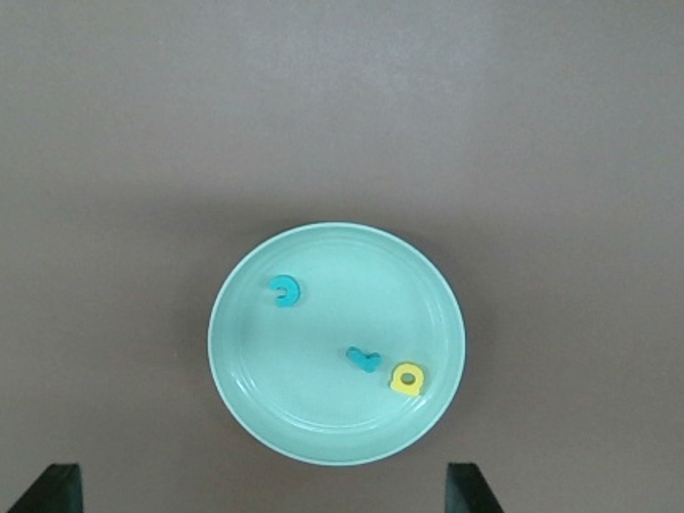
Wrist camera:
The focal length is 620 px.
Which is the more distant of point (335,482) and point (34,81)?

point (335,482)

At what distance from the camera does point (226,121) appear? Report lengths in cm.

about 46.4 centimeters

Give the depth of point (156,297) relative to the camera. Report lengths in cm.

about 49.3 centimeters

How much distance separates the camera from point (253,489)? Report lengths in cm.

about 53.0 centimeters

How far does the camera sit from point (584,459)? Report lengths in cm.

about 52.6 centimeters

